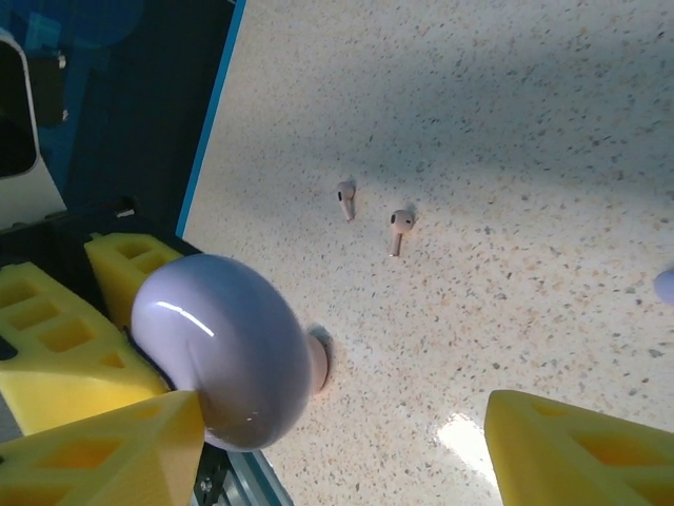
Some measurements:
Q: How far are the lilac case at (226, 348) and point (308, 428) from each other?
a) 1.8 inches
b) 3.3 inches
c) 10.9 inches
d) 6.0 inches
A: c) 10.9 inches
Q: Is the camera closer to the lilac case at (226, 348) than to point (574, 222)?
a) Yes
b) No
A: a) Yes
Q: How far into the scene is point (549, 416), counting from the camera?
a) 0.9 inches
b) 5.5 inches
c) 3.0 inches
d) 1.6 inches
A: c) 3.0 inches
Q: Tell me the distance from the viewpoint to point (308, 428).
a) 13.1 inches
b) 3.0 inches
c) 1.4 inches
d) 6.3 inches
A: a) 13.1 inches
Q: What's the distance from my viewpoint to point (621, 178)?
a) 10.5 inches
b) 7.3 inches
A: b) 7.3 inches
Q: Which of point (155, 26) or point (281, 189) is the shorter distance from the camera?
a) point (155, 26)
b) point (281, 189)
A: b) point (281, 189)
